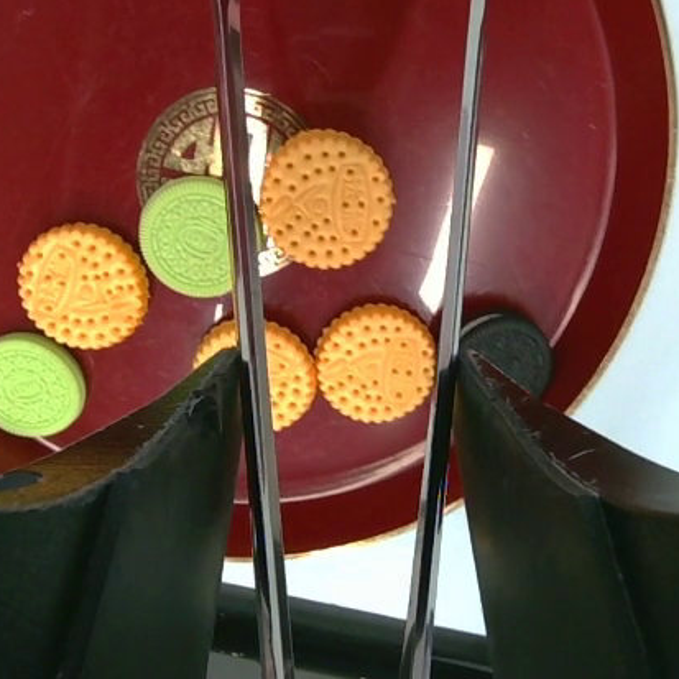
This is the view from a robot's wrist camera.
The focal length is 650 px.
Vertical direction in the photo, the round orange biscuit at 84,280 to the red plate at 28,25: up.
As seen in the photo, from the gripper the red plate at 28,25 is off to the left.
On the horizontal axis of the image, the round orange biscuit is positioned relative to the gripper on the left.
